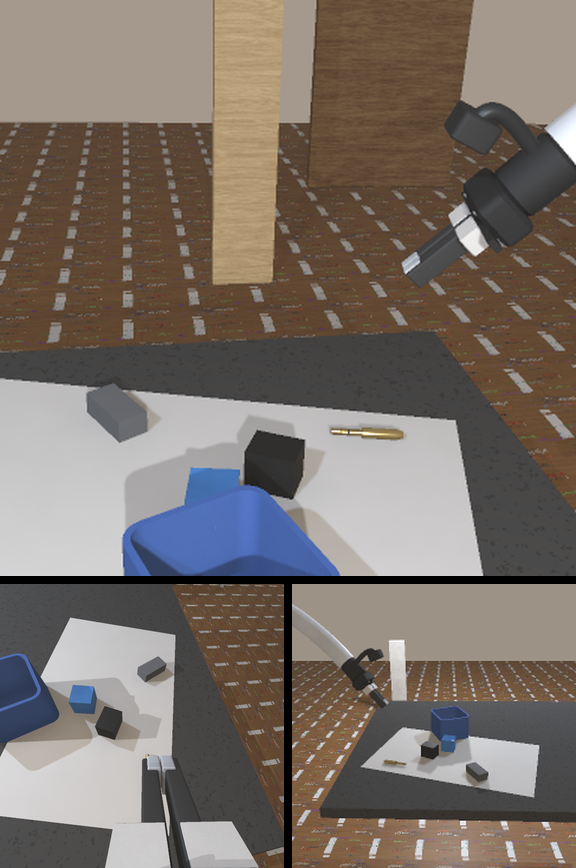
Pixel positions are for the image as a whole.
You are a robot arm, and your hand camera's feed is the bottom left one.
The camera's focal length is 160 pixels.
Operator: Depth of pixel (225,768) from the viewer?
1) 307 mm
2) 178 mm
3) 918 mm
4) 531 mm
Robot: 1) 307 mm
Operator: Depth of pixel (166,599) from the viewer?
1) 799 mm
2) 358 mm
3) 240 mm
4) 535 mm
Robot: 4) 535 mm
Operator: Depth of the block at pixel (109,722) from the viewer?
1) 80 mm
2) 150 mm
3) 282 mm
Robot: 3) 282 mm
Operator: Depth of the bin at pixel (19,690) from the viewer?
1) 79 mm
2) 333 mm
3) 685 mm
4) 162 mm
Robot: 2) 333 mm
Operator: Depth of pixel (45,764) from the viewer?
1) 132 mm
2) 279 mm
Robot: 2) 279 mm
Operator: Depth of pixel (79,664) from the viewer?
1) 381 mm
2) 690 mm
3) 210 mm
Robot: 1) 381 mm
